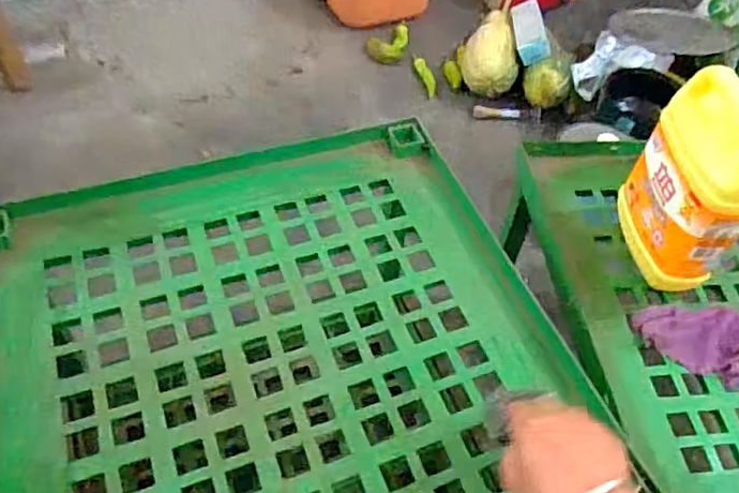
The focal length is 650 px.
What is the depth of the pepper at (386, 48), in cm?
153.7
